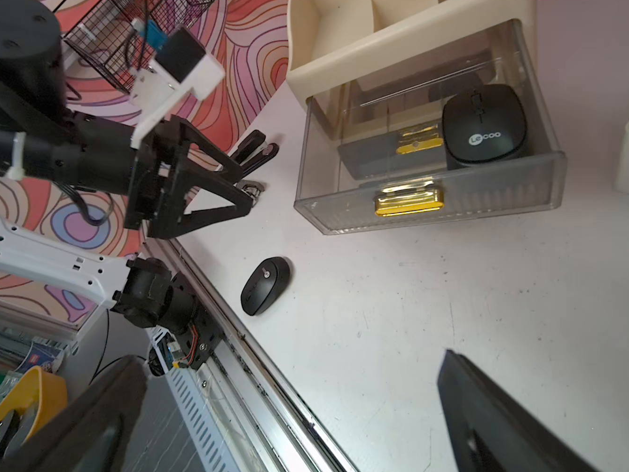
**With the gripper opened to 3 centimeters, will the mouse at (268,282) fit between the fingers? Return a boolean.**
False

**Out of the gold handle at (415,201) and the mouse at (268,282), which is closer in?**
gold handle

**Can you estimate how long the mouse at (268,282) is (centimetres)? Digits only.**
10.0

